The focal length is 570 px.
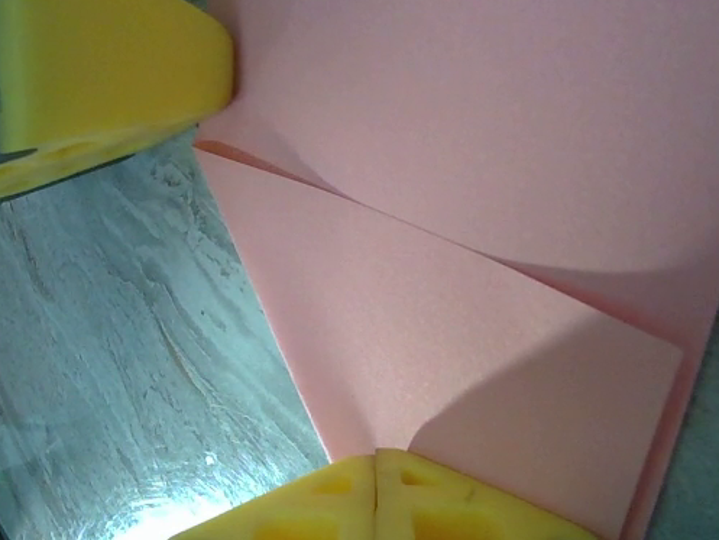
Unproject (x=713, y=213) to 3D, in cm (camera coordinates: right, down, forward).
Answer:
(3.6, -0.6, 5.7)

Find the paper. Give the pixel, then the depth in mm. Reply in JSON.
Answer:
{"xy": [514, 138], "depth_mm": 71}

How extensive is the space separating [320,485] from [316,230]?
0.136ft

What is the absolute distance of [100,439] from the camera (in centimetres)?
18.8

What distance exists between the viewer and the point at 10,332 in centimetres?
24.2

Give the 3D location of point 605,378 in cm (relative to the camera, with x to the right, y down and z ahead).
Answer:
(2.9, 1.3, 6.7)

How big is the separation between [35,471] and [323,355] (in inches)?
8.49

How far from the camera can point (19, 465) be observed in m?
0.267

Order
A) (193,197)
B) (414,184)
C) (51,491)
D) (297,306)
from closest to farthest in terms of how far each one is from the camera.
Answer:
(414,184)
(297,306)
(193,197)
(51,491)

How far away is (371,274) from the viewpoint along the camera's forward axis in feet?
0.297

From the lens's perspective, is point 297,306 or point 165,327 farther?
point 165,327

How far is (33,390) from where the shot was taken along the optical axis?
0.232 meters

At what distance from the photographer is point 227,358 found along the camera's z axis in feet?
0.411

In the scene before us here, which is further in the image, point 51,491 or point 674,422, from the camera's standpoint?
point 51,491

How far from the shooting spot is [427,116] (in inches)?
3.12

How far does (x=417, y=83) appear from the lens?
7.9 centimetres

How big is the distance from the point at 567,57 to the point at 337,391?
0.065 metres

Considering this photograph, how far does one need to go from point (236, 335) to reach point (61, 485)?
0.158m
